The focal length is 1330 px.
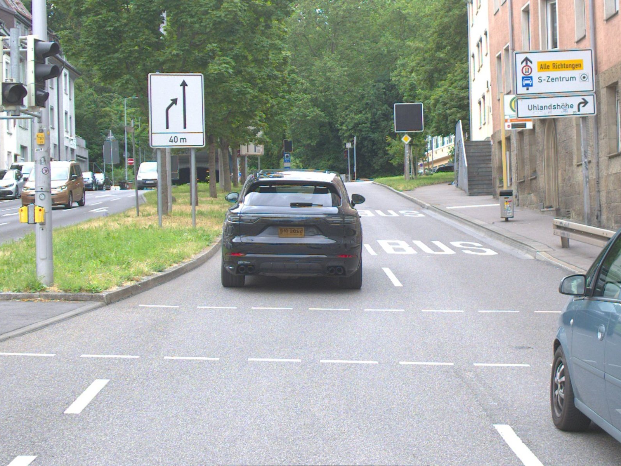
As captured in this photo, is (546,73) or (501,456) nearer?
(501,456)

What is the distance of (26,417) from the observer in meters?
9.31

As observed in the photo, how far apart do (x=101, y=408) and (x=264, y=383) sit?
1790 millimetres

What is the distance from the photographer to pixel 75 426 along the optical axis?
900cm

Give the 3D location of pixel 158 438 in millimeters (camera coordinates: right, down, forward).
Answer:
(-994, 1334, 8715)

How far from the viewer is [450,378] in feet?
38.1

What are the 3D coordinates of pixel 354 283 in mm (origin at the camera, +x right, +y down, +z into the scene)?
(605, 685, 18099)

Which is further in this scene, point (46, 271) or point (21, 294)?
point (46, 271)

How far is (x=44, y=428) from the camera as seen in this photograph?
8.94 metres

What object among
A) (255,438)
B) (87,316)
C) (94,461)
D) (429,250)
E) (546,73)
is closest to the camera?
(94,461)

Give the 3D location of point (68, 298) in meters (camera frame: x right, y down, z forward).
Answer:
(-2.97, 0.80, 16.35)

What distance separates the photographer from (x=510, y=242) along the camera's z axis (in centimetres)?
2881

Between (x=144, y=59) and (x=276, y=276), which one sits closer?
(x=276, y=276)

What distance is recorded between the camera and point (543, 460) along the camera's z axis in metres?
8.40

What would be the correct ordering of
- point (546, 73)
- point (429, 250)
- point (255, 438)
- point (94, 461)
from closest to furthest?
point (94, 461), point (255, 438), point (429, 250), point (546, 73)

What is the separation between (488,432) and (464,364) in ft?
10.1

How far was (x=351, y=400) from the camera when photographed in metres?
10.4

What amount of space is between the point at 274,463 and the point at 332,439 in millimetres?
914

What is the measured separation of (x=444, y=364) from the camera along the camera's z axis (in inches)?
485

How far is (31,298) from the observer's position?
53.6 ft

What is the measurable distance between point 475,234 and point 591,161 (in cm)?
388

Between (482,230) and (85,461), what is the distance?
2573 centimetres

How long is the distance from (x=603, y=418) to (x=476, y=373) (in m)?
3.35
